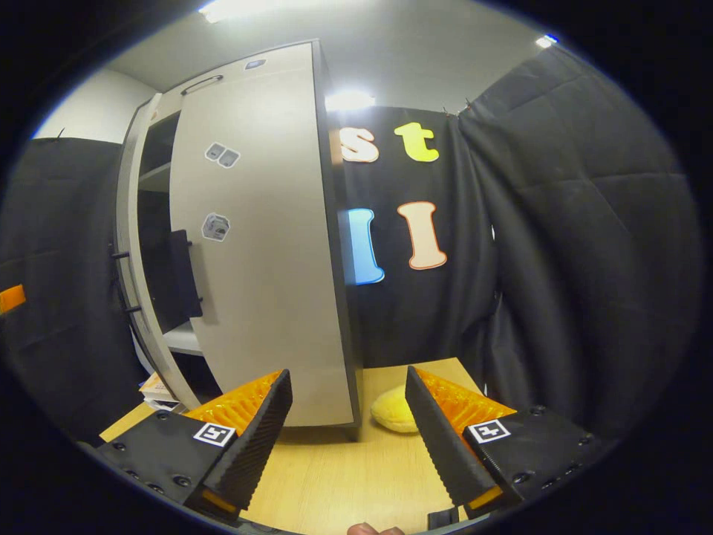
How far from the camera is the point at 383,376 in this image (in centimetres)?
78.1

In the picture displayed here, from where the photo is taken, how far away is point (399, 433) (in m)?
0.482

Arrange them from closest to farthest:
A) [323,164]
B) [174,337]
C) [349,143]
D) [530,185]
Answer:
[323,164]
[174,337]
[530,185]
[349,143]

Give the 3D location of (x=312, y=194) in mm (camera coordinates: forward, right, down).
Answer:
(320, -62, -119)

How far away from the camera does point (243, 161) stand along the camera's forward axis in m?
0.300

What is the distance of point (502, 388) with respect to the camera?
0.747m

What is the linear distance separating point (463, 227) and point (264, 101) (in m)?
0.942

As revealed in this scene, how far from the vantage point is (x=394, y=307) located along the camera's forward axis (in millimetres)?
933

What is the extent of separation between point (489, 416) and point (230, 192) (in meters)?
0.404

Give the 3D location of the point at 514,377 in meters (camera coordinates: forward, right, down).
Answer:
(0.726, 0.672, 0.517)

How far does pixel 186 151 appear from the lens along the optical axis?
0.284 meters

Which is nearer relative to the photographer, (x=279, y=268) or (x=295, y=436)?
(x=279, y=268)

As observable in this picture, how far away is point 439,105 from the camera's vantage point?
103.0 cm

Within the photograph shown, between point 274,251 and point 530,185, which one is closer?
point 274,251

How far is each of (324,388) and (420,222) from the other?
0.810 metres

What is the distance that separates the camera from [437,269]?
38.15 inches

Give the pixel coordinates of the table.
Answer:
(352, 475)

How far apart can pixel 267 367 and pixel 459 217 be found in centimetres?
99.3
